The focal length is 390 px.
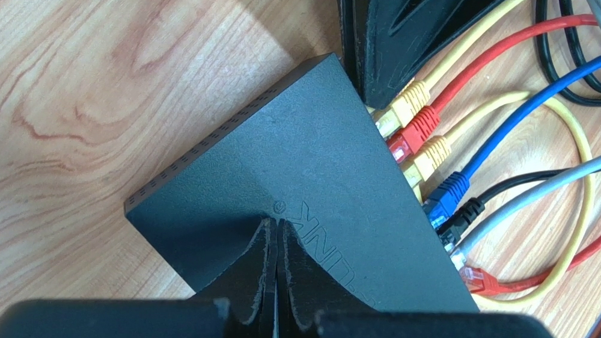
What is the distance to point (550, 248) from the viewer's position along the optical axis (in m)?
0.27

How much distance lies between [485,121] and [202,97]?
161 millimetres

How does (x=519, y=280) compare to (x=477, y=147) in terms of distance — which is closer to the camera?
(x=477, y=147)

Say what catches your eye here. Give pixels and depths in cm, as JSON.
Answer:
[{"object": "switch", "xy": [295, 162], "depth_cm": 15.3}]

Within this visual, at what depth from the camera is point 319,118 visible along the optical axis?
0.15 meters

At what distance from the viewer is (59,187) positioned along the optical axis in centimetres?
14.1

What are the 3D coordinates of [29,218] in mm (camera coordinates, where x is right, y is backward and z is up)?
(-101, -138, -18)

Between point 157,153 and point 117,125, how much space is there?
0.02 meters

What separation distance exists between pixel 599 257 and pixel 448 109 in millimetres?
191

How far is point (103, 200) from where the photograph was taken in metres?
0.15

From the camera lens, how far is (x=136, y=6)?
0.476ft

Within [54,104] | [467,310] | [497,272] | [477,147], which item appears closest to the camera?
[54,104]

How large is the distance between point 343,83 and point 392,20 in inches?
1.15

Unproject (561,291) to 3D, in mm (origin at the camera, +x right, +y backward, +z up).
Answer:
(187, -284, -88)

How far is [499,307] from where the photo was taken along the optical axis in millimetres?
257

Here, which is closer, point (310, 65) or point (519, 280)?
point (310, 65)

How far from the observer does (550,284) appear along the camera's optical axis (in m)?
0.27

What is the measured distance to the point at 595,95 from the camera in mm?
267
